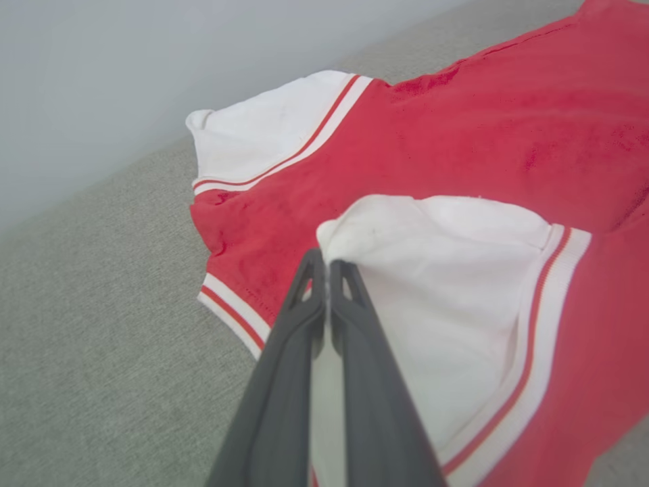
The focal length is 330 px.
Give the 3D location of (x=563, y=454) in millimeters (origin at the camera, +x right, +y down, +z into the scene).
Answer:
(100, 88, 131)

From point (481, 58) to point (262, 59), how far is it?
30.2 cm

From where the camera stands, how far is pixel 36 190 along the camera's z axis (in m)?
0.432

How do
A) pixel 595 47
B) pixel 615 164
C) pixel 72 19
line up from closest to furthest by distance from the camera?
1. pixel 615 164
2. pixel 595 47
3. pixel 72 19

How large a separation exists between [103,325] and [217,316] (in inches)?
2.91

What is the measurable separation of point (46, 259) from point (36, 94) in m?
0.237

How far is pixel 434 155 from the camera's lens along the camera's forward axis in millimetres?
224

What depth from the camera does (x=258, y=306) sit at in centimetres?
18.4

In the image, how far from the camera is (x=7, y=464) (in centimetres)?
16.9

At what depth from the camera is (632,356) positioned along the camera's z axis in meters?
0.143

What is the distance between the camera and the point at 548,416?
0.452 feet

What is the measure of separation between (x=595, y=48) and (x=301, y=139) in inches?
10.76

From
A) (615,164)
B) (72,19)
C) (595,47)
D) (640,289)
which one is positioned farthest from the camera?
(72,19)

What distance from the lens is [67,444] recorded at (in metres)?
0.169

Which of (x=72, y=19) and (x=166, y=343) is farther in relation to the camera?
(x=72, y=19)

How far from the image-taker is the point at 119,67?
384 millimetres

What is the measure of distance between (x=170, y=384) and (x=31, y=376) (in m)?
0.092

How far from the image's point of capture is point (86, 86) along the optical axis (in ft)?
1.251

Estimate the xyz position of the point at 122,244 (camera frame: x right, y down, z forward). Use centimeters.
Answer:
(-14.5, 0.1, 24.2)

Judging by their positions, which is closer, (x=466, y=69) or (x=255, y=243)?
(x=255, y=243)

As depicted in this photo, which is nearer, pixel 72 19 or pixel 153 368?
pixel 153 368

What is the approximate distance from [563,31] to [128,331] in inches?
17.05

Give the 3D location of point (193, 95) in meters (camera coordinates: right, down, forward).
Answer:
(-0.176, -0.199, 0.444)
